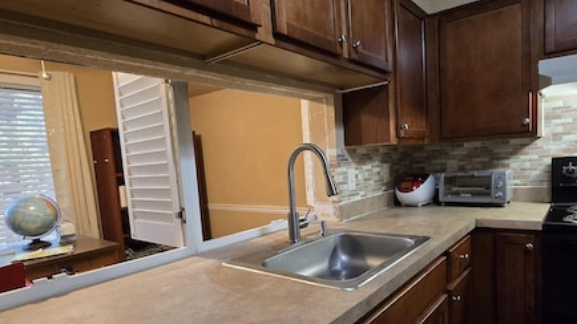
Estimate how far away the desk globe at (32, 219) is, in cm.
183.9
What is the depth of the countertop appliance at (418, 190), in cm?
224.4
